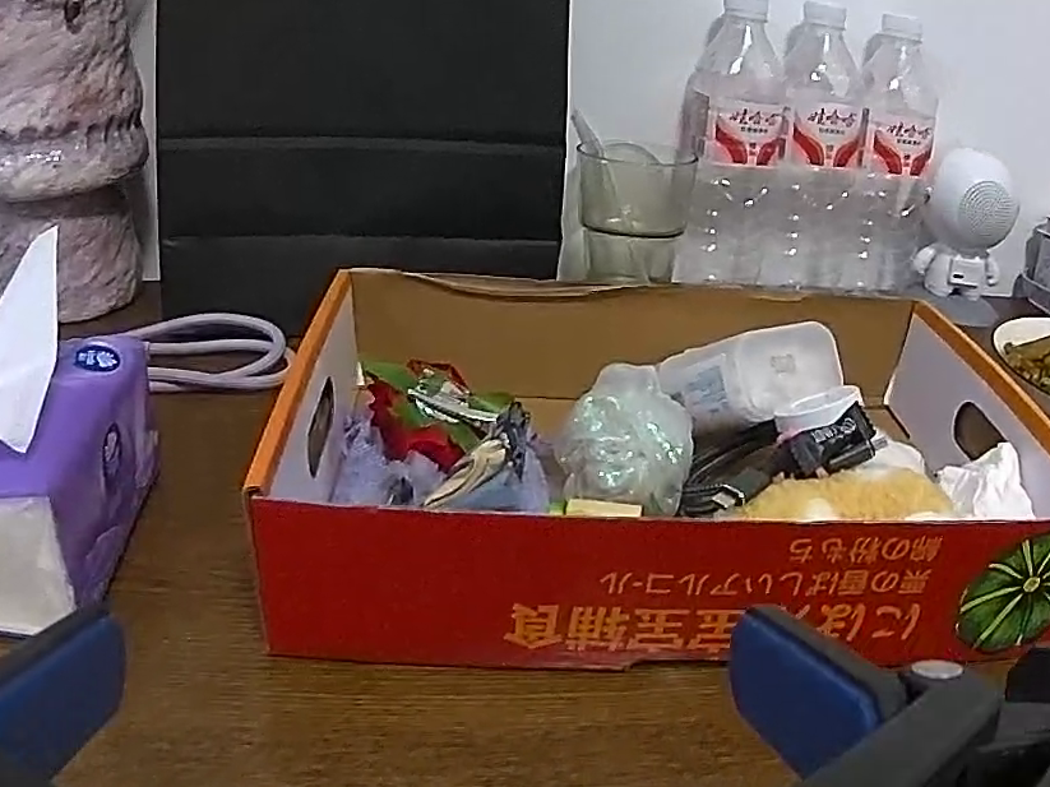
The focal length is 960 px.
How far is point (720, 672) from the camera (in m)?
0.323
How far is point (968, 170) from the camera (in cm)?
61.9
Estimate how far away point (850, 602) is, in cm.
30.4
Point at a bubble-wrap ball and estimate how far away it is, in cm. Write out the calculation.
Pixel: (627, 417)
Edges: (563, 423), (693, 450)
Size in the image = √((693 - 563)² + (450 - 423)²) = 133 px
Real size ≈ 5.7 cm
Depth = focal length × real size / size in the image = 960 × 5.7 / 133 = 41.1 cm
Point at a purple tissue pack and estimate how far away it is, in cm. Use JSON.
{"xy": [14, 509], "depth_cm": 30.0}
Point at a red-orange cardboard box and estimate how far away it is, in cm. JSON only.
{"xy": [690, 611], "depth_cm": 30.7}
